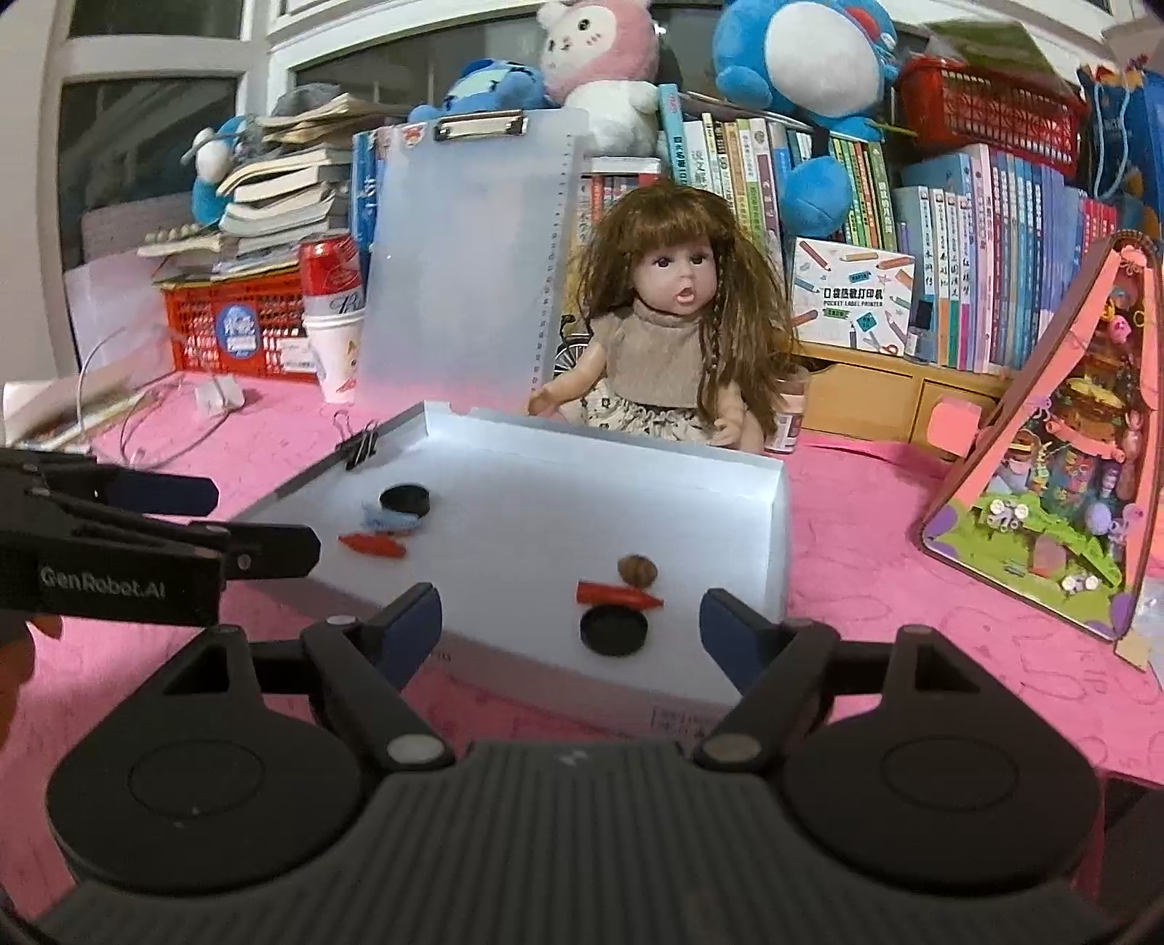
I'm curious how wide the black disc at [612, 628] is.
3.3 centimetres.
Of the brown nut and the shallow white cardboard tray, which sits deeper in the scene?
The shallow white cardboard tray.
How much is the distance from the brown nut at [636, 569] to the shallow white cardboard tray at [539, 507]?
9.8 centimetres.
